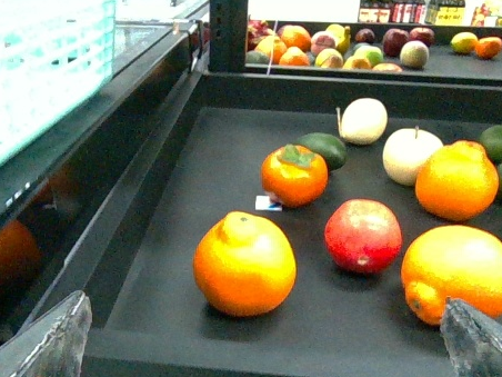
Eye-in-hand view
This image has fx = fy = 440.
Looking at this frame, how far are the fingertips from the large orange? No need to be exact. Distance from the fingertips to the large orange: 28cm.
